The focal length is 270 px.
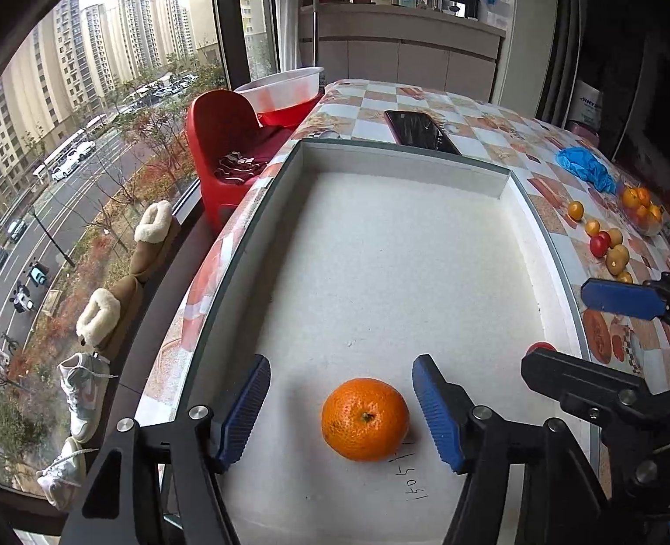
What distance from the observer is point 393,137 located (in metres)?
0.316

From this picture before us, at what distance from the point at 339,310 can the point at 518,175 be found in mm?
303

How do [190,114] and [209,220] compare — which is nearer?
[190,114]

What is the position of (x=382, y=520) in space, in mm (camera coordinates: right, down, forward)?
(22, 116, 85)

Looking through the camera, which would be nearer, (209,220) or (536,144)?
(536,144)

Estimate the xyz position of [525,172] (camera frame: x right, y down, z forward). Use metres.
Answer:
(0.256, -0.141, 0.282)

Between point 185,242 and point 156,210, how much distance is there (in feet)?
0.541

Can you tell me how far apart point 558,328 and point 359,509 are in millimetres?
154

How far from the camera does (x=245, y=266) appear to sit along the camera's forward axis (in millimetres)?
158

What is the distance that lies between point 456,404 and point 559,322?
0.363 ft

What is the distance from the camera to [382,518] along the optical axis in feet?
0.282

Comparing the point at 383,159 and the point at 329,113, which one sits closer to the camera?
the point at 383,159

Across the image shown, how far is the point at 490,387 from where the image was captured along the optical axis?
0.124 metres

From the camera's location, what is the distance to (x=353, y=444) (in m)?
0.087

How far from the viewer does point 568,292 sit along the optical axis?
123 millimetres

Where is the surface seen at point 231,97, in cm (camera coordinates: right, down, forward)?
(-36.0, -61.4, 74.8)

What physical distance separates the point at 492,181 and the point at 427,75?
1.489 metres

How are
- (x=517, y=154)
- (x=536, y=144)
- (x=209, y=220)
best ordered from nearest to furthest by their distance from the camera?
(x=517, y=154) → (x=536, y=144) → (x=209, y=220)

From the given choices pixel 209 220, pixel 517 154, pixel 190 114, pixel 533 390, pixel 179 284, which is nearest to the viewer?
pixel 533 390

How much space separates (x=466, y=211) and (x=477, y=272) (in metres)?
0.070

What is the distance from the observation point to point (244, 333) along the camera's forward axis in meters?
0.149

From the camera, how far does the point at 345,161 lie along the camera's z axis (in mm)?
245

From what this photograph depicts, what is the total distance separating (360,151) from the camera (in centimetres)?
23.5
